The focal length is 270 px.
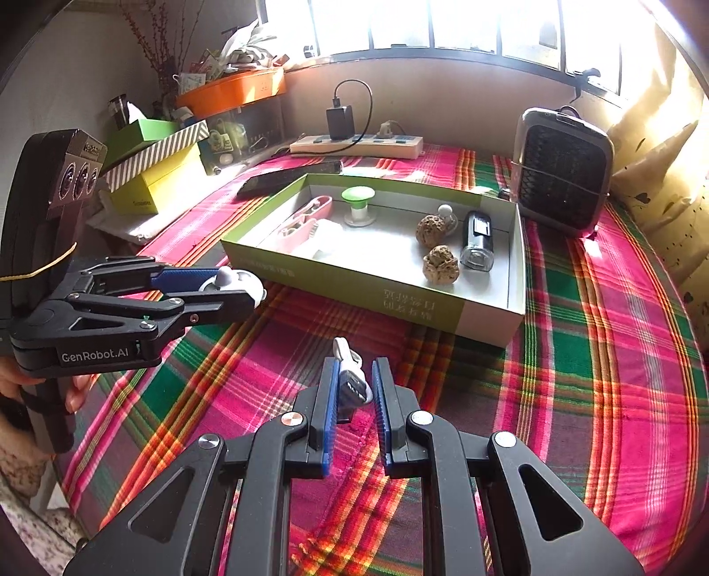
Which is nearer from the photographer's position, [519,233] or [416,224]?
[519,233]

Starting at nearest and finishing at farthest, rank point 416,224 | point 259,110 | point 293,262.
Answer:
1. point 293,262
2. point 416,224
3. point 259,110

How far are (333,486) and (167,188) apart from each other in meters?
0.552

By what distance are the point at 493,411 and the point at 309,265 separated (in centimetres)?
15.2

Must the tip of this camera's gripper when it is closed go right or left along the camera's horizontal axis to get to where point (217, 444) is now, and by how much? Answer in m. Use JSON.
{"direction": "left", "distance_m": 0.040}

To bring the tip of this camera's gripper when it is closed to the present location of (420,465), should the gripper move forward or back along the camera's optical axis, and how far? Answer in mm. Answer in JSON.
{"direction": "back", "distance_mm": 63}

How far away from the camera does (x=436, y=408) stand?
140mm

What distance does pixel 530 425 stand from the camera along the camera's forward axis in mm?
121

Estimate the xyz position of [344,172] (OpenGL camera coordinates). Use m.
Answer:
(-0.012, 0.190, -0.385)

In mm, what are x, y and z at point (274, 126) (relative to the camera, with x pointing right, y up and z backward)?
(-201, 441, -582)

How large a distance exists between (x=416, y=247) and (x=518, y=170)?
156 mm

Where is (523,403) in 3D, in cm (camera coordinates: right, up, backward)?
(10.2, -6.4, -13.1)

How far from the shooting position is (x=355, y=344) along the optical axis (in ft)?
0.582

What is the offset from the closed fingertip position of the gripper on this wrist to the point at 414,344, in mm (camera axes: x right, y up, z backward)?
(39, 6, -43)

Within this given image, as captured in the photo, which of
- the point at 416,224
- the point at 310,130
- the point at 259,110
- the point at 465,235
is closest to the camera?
the point at 465,235

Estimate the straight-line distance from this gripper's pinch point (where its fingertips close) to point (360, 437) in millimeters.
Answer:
40

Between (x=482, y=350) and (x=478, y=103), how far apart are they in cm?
51.7

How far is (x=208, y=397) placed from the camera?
15.7cm

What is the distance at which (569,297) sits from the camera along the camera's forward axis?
180 mm

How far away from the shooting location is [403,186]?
26.4cm

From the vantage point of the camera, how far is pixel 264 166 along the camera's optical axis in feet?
1.569

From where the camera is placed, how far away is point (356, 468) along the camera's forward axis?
0.122 metres

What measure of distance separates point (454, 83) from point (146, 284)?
0.601m

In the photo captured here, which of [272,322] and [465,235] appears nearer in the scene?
[272,322]

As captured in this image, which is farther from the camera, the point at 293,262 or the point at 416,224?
the point at 416,224

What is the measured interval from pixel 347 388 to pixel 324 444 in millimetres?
37

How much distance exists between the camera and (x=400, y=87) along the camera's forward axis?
0.452 metres
